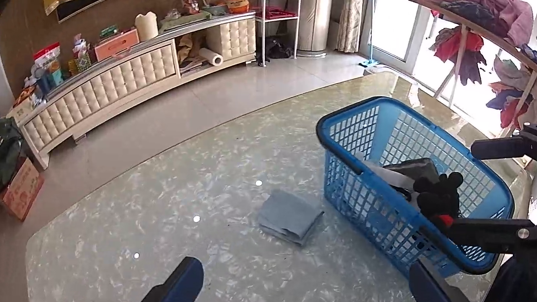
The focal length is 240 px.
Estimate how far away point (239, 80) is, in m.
1.47
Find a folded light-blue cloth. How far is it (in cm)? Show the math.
Location: (290, 217)
Endpoints: (260, 206), (315, 225)
Apparent span = √((315 - 260)² + (225 - 206)²) = 58 px
Actual span ≈ 8.7 cm
Depth = focal length · actual span / apparent span = 240 · 8.7 / 58 = 36.0 cm
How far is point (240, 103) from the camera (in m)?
1.29
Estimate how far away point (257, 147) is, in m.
0.45
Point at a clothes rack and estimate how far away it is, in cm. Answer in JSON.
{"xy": [464, 21], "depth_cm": 47.8}
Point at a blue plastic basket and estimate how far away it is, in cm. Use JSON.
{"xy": [348, 127], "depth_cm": 33.5}
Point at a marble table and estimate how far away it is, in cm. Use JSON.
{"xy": [181, 198], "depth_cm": 35.9}
